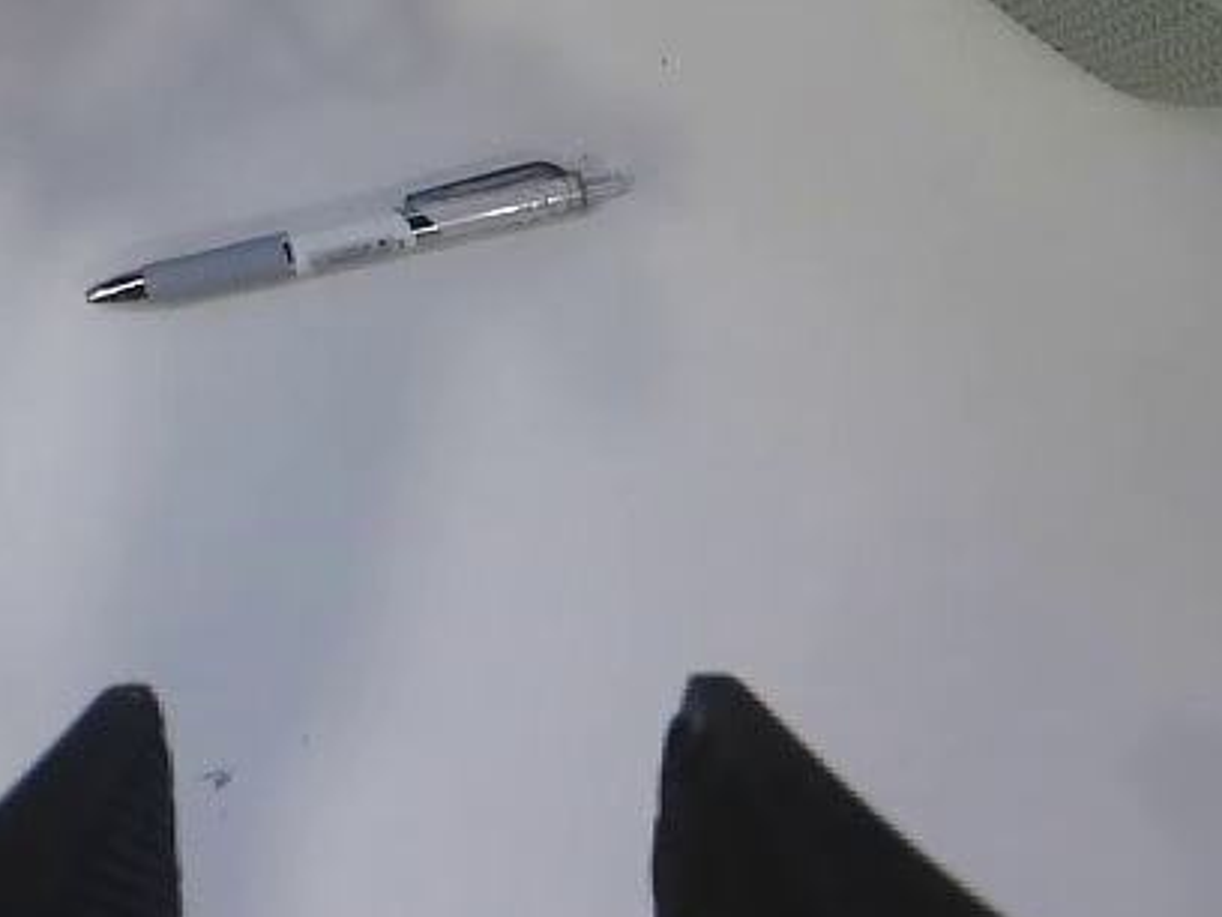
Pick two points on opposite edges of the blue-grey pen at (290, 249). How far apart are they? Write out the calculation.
Real size ≈ 15.0 cm
Endpoints: (87, 297), (618, 173)
Size in pixels = sqrt((618 - 87)^2 + (297 - 173)^2) = 545 px
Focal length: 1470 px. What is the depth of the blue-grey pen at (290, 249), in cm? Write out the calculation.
Distance = focal length * real size / size in pixels = 1470 * 15.0 / 545 = 40.5 cm
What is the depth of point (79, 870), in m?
0.090
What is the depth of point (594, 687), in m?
0.396
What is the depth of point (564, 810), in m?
0.392
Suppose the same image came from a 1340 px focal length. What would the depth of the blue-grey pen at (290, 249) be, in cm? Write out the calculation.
Distance = focal length * real size / size in pixels = 1340 * 15.0 / 545 = 36.9 cm
